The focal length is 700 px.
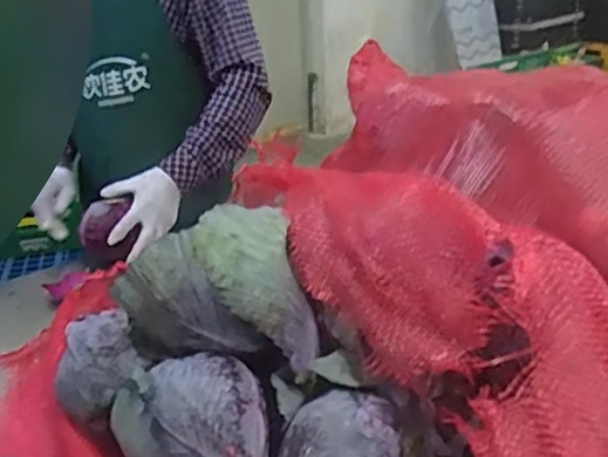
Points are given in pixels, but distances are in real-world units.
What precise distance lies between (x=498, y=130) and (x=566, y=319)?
30.9 cm

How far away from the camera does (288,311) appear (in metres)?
0.699

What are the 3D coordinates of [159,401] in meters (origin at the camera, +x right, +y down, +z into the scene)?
(-0.137, 0.164, 0.647)

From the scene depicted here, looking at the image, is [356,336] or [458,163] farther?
[458,163]

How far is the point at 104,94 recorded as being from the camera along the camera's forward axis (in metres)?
1.289

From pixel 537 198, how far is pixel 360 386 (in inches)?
11.85

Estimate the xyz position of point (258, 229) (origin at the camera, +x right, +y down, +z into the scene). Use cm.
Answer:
(-5.0, 0.1, 75.6)

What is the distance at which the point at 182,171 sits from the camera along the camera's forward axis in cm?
123.6

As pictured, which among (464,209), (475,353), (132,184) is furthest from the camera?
(132,184)

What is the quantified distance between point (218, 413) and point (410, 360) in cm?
18.3

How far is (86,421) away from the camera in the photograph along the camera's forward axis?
28.22 inches

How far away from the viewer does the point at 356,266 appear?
707 millimetres

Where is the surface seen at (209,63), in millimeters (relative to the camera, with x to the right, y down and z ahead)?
(-173, -294, 1283)

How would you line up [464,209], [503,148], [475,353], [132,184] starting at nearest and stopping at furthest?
[475,353]
[464,209]
[503,148]
[132,184]

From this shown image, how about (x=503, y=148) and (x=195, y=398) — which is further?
(x=503, y=148)

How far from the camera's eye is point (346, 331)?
0.714 metres

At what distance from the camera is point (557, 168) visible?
0.804 meters

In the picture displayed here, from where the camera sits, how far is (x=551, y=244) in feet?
2.158

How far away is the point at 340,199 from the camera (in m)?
0.785

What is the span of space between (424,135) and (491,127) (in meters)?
0.090

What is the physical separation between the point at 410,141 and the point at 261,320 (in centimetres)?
36.7

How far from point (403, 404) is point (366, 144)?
40.2cm

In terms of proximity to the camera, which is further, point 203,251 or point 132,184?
point 132,184
